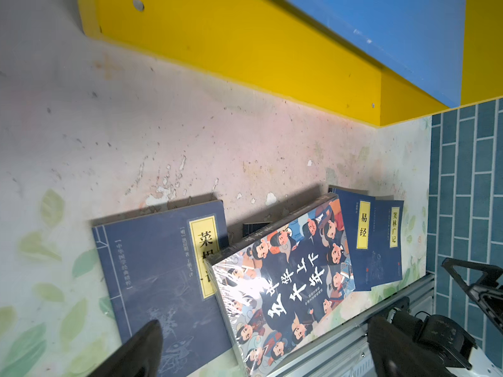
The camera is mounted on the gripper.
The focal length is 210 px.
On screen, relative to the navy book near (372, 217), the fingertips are lower.
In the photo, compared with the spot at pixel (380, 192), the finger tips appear lower.
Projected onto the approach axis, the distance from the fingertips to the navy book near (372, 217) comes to 32.9 centimetres.
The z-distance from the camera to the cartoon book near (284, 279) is 29.2 centimetres.
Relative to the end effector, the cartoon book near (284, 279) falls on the right.
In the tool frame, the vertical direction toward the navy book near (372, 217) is down.
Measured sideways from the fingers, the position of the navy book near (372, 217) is 23.5 centimetres right.
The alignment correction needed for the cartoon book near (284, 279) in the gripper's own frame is 2.9 centimetres right and 12.8 centimetres down.
